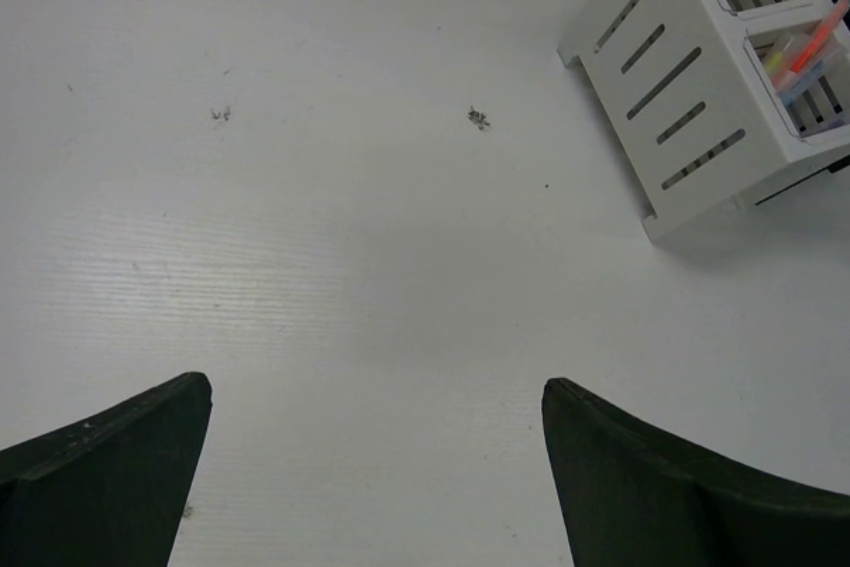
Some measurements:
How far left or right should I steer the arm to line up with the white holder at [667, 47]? Relative to the jaws, the side-to-side position of the white holder is 19.3 centimetres right.
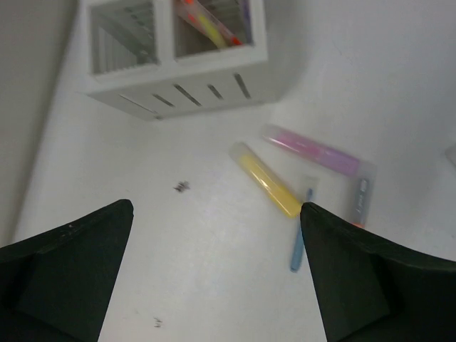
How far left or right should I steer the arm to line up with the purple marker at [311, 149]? Relative to the jaws, the side-to-side position of the purple marker at [311, 149] is 11.0 centimetres right.
